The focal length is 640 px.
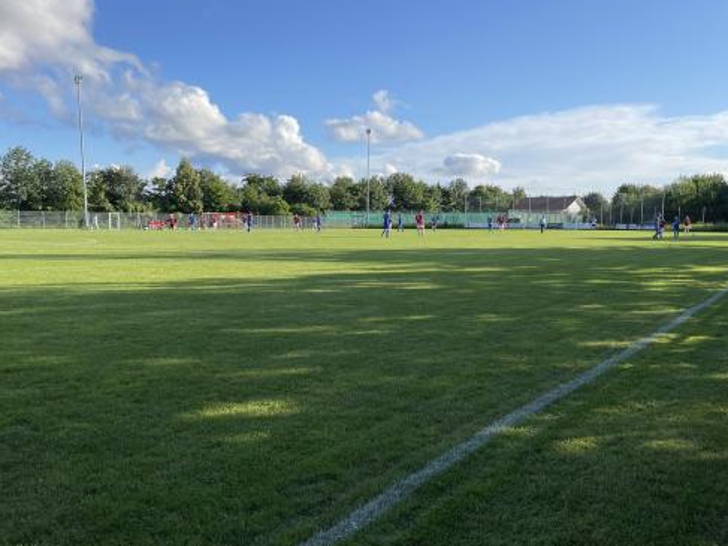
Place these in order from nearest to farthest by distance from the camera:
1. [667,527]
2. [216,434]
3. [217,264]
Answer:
[667,527] < [216,434] < [217,264]

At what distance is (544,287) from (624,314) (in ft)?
12.8

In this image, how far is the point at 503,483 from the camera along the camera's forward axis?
3965mm

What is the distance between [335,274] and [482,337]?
9.34 meters

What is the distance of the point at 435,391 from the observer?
6101mm

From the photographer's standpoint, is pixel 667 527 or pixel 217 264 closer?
pixel 667 527

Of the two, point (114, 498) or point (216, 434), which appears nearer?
point (114, 498)

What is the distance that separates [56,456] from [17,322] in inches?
242

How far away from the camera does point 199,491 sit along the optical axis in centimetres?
386

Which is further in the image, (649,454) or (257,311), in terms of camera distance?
(257,311)

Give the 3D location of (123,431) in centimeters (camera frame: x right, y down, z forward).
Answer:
(-188, 124, 496)

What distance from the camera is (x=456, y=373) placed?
680 cm

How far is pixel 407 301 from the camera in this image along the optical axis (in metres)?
12.4

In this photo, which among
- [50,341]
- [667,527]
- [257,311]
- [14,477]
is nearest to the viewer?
[667,527]

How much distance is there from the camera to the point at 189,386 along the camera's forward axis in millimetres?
6239

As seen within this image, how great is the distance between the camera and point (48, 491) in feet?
12.7

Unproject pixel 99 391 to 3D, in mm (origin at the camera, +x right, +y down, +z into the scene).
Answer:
(-2525, 1130, 6081)

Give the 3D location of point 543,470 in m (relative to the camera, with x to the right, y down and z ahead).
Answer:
(1.20, 1.32, 4.18)

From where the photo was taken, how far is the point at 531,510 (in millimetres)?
3602

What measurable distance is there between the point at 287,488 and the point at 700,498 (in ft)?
8.25

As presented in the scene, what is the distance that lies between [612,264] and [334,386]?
698 inches

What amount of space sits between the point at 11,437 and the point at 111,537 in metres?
2.01

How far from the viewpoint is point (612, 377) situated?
657cm
